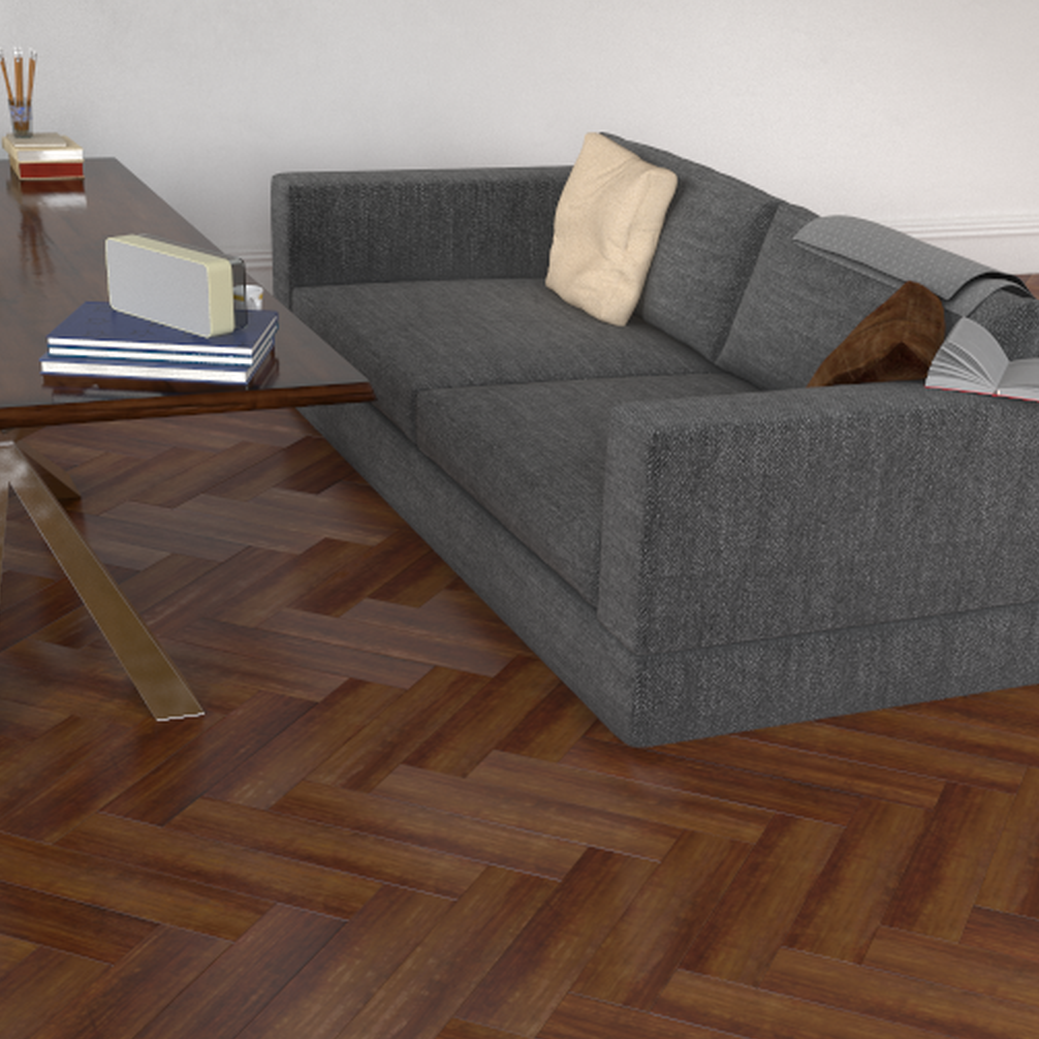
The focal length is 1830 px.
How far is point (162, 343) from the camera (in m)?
3.175
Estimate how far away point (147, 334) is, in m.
3.167
